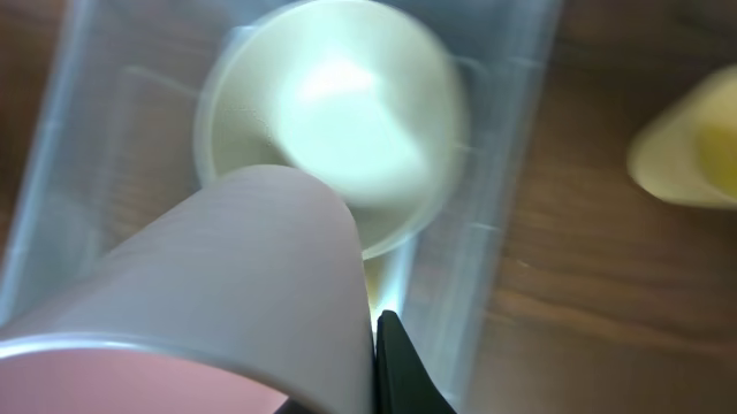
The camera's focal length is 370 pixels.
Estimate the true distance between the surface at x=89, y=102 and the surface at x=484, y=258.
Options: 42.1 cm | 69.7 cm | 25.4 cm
42.1 cm
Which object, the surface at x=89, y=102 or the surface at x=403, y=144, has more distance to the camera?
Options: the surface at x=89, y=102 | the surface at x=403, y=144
the surface at x=89, y=102
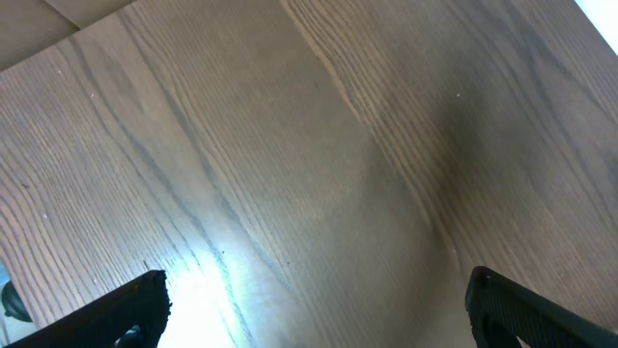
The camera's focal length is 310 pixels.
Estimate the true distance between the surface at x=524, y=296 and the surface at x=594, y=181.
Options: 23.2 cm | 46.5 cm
46.5 cm
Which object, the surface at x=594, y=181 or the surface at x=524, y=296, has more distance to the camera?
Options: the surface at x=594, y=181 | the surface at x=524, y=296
the surface at x=594, y=181
